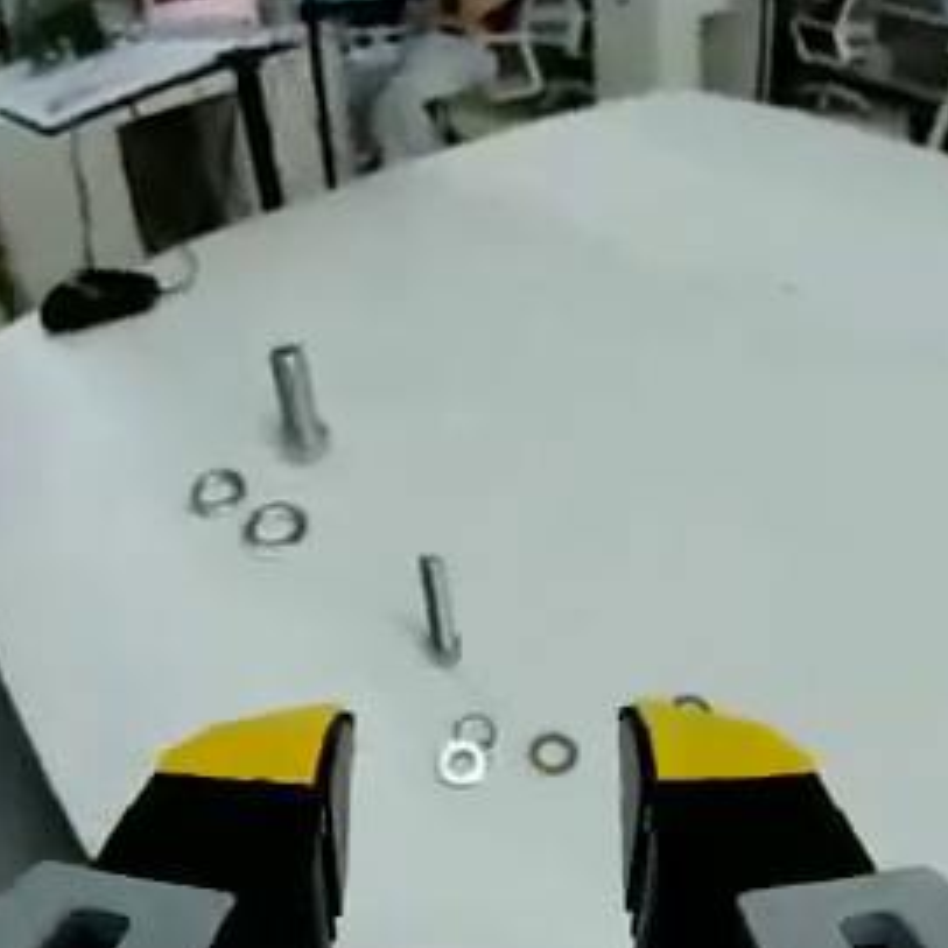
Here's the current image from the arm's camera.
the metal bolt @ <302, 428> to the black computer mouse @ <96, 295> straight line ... 29.3 cm.
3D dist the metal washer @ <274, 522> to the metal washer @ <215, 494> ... 4.6 cm.
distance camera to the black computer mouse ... 57.3 cm.
